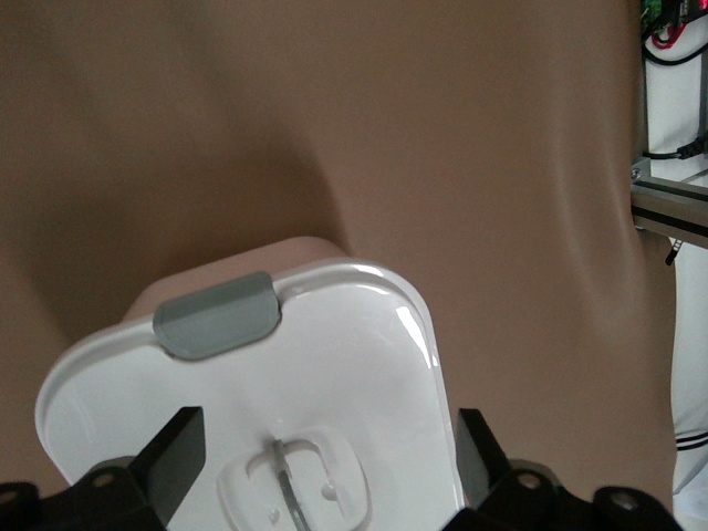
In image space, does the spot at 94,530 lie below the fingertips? Yes
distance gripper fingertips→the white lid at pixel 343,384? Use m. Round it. Approx. 0.10 m
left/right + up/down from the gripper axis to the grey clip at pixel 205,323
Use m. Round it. Left 0.07 m, then up 0.03 m
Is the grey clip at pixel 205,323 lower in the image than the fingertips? No
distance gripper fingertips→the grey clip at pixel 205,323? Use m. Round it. Approx. 0.10 m
